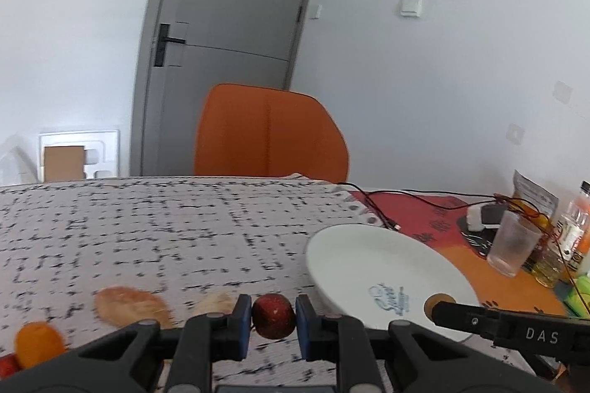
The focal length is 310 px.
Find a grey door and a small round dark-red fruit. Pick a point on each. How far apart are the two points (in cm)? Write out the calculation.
Grey door: pixel (228, 55), depth ≈ 147.3 cm
Small round dark-red fruit: pixel (273, 316), depth ≈ 13.0 cm
Offset across the image ≈ 100.7 cm
Depth offset = 147.3 - 13.0 = 134.3 cm
Straight-line distance = √(offset across the image² + depth offset²) = √(100.7² + 134.3²) = 167.9 cm
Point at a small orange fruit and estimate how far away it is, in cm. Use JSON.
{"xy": [38, 343], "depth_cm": 15.0}
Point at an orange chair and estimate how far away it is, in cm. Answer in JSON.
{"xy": [270, 134], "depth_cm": 84.0}
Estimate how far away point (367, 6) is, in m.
1.072
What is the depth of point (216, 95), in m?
0.703
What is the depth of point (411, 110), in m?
0.978
